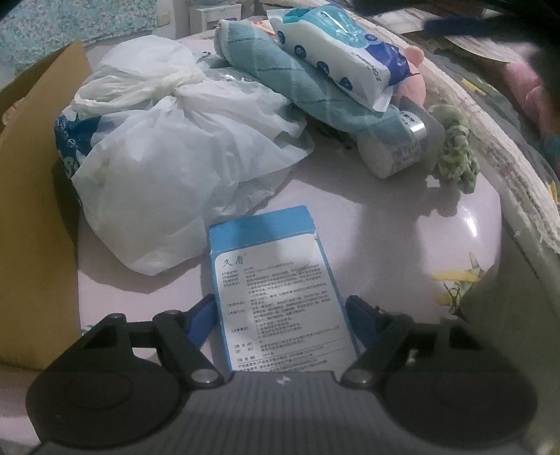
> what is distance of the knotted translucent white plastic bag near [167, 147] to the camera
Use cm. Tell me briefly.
It's 12.1 centimeters away.
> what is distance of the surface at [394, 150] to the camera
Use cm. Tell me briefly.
It's 19.0 centimeters away.
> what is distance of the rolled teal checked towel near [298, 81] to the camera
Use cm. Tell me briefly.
It's 17.7 centimeters away.
